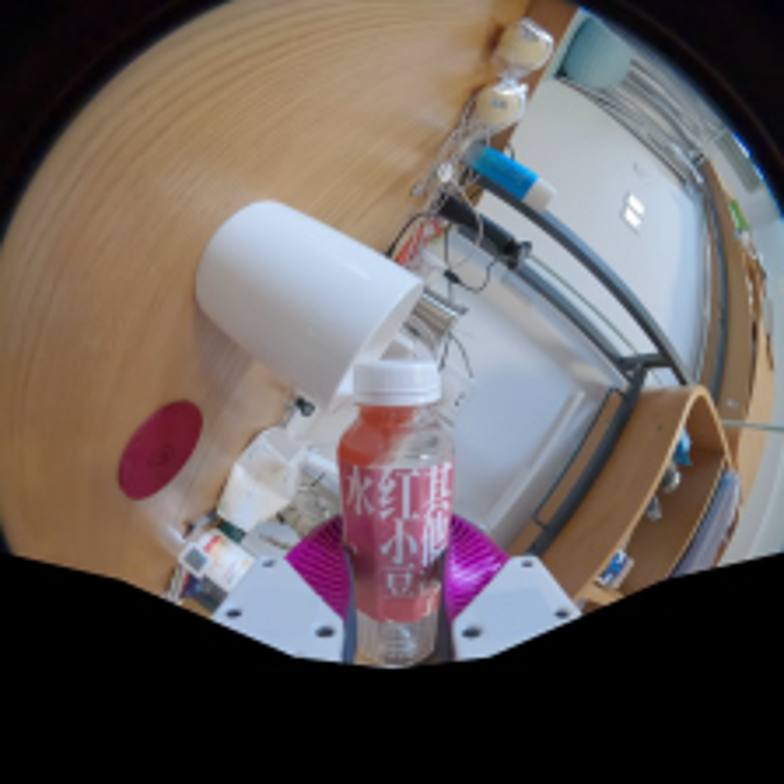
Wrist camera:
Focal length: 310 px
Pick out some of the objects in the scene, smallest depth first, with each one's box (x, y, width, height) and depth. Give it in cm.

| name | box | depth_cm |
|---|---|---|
| white cylindrical container | [196, 200, 228, 210] | 10.3 |
| dark red round coaster | [119, 402, 84, 98] | 15.7 |
| blue and white tube | [466, 144, 90, 70] | 27.9 |
| white plastic package | [178, 528, 78, 67] | 32.9 |
| white plastic package | [217, 427, 87, 105] | 34.5 |

